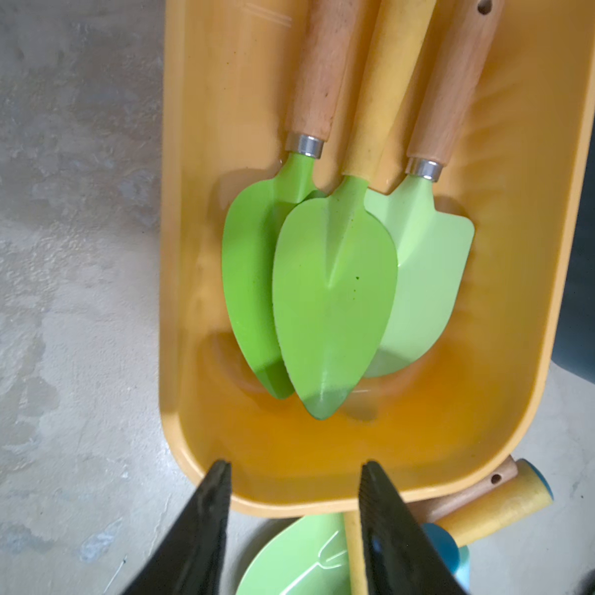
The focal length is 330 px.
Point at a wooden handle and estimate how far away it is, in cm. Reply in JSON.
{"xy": [465, 48], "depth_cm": 15.4}
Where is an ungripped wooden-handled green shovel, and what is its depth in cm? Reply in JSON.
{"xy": [336, 255], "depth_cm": 16.0}
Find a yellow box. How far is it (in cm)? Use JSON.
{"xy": [439, 420], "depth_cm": 17.0}
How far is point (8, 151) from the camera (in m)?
0.144
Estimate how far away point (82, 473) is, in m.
0.171
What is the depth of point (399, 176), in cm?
18.1
